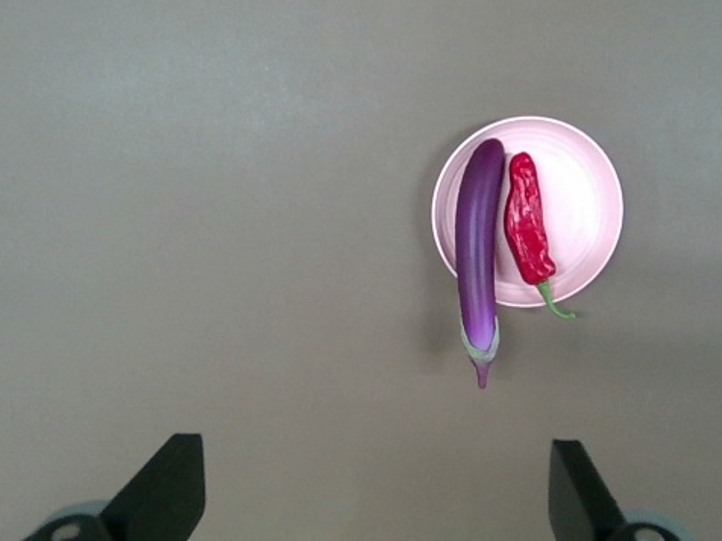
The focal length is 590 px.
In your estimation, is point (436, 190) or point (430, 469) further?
point (430, 469)

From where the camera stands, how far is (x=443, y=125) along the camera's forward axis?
0.61 meters

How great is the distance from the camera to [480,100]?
0.60 metres

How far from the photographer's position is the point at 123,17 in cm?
61.9

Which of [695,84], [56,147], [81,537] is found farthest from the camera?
[56,147]

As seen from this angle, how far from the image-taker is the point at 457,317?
64.9 cm

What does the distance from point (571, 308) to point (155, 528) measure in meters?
0.58

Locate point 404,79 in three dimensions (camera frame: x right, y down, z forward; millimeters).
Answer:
(46, -200, 607)

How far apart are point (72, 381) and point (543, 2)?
66.2 centimetres

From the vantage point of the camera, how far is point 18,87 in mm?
641

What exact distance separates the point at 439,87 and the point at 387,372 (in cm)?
31.7

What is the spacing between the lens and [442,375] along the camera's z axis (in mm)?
662

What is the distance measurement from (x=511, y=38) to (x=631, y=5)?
0.13 metres

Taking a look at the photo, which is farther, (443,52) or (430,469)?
(430,469)

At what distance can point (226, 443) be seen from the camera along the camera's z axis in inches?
27.47

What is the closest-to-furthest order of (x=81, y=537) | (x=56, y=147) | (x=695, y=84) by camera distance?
(x=81, y=537) < (x=695, y=84) < (x=56, y=147)

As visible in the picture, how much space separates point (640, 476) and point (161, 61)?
27.76 inches

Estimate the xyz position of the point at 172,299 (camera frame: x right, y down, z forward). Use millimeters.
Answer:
(-206, 31, 671)

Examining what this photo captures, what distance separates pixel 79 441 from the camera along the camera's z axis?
0.71 m

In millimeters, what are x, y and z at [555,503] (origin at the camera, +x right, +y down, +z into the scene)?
(48, 57, 141)

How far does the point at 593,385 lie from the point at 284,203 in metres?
0.40

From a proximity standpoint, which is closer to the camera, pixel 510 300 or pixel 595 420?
pixel 510 300

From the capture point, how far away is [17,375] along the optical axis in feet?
2.30
